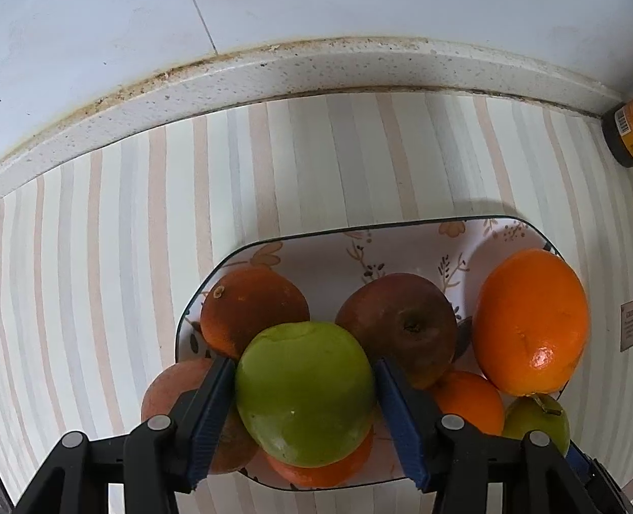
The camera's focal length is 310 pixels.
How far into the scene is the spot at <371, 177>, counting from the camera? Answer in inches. 8.2 in from the camera.
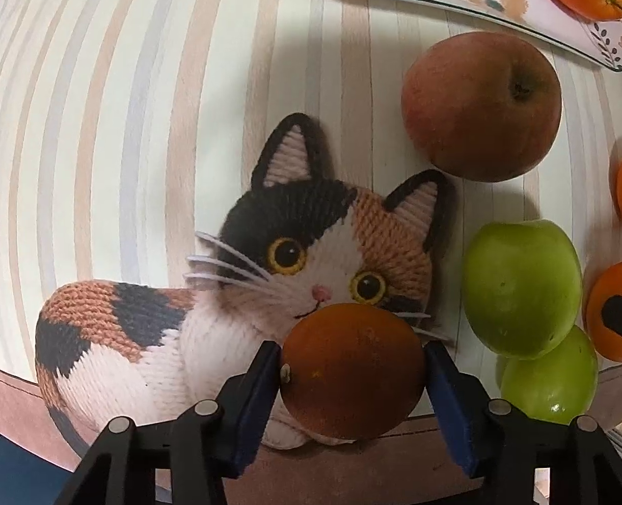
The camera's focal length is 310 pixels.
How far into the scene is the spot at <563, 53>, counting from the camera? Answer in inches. 4.9 in from the camera.
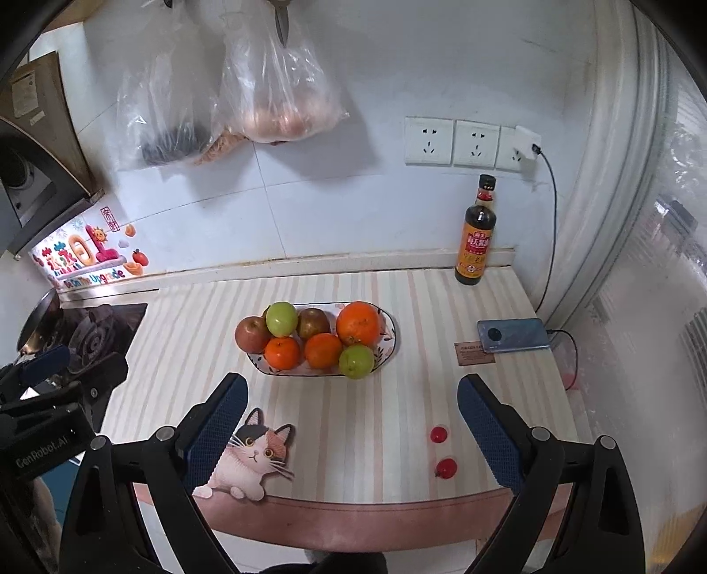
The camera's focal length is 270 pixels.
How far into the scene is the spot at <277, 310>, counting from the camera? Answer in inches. 17.8 in from the camera.
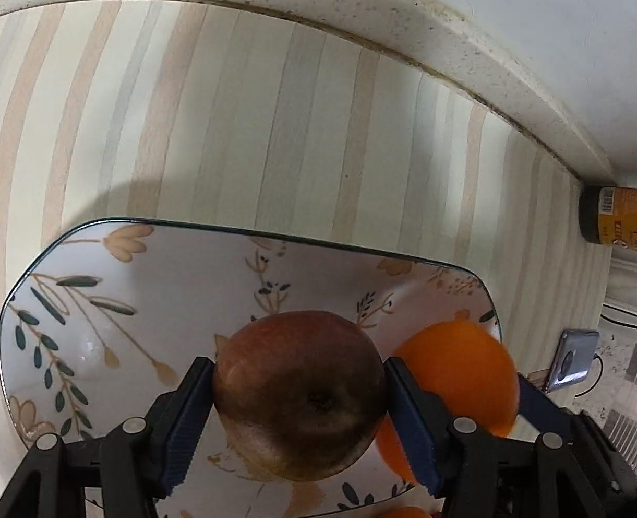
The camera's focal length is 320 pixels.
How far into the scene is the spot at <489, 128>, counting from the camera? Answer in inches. 7.7 in from the camera.
